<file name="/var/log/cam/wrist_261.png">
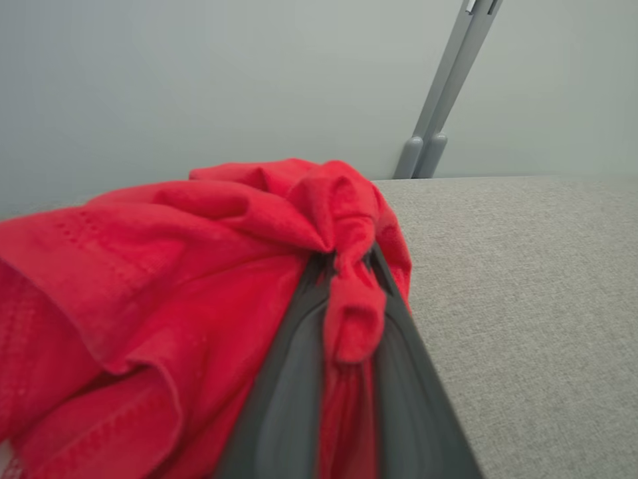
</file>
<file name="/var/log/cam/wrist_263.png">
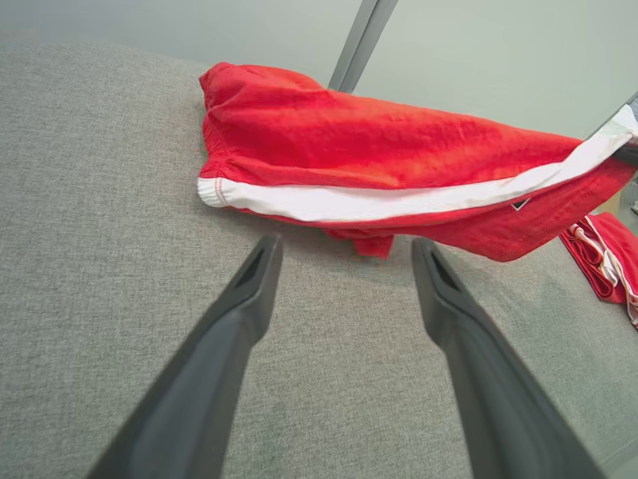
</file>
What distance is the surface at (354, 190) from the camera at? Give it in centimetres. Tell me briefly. Maybe 22.2 centimetres.
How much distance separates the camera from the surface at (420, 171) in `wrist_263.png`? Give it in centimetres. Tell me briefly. 21.8 centimetres, roughly.
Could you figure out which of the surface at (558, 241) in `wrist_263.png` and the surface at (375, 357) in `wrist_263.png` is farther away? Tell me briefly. The farther one is the surface at (558, 241) in `wrist_263.png`.
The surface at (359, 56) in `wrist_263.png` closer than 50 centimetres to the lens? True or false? False.
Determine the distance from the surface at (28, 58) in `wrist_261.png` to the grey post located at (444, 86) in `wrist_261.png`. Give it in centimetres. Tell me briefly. 53.0 centimetres or so.
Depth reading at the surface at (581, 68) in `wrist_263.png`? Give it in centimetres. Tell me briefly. I'd say 77.9 centimetres.
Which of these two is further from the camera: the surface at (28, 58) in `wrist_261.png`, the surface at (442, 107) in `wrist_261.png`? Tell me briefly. The farther one is the surface at (442, 107) in `wrist_261.png`.
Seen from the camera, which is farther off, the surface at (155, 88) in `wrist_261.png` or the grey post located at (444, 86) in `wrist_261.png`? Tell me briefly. The grey post located at (444, 86) in `wrist_261.png` is the more distant one.
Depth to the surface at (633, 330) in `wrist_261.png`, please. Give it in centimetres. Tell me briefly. Close to 23.1 centimetres.
